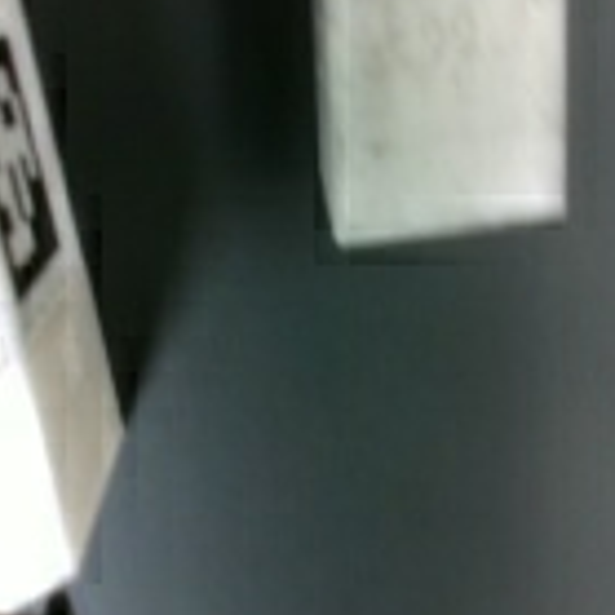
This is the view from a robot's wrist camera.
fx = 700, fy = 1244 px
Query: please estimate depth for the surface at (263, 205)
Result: 12.0 cm
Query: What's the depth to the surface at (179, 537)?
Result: 12.8 cm
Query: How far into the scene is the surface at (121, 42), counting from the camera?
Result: 11.5 cm
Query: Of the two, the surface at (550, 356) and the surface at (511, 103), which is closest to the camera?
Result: the surface at (511, 103)
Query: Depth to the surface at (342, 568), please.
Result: 13.0 cm
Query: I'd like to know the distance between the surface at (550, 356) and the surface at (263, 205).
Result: 5.4 cm
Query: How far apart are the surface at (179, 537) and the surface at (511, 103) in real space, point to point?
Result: 7.4 cm
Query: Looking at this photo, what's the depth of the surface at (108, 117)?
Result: 11.6 cm
